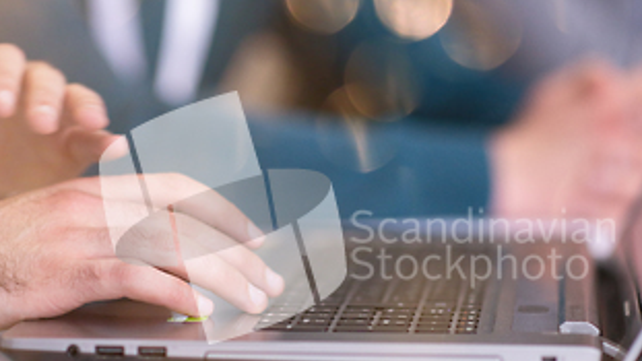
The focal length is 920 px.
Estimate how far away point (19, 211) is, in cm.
47.1
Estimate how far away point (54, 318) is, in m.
0.434
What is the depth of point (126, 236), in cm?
44.6
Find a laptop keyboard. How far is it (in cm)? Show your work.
Pixel: (389, 308)
Endpoints: (261, 320), (482, 302)
Apparent span = sqrt((482 - 261)^2 + (320 - 302)^2) = 222 px
Real span: about 10.5 cm
Depth = focal length * real span / apparent span = 920 * 10.5 / 222 = 43.5 cm
